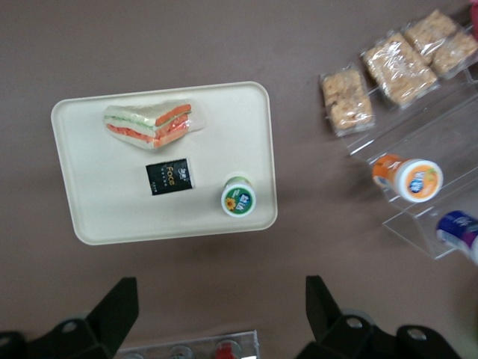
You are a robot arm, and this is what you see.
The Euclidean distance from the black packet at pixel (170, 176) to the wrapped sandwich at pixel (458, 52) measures 50.0 cm.
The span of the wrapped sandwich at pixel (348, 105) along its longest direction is 10.9 cm.
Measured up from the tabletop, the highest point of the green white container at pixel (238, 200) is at 8.3 cm.
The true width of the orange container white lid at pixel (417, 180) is 6.0 cm.
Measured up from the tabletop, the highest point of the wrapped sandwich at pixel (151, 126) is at 10.6 cm.
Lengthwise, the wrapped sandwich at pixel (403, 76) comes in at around 11.3 cm.
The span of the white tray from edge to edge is 26.6 cm.
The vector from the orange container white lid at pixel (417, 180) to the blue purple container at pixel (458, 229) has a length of 8.2 cm.
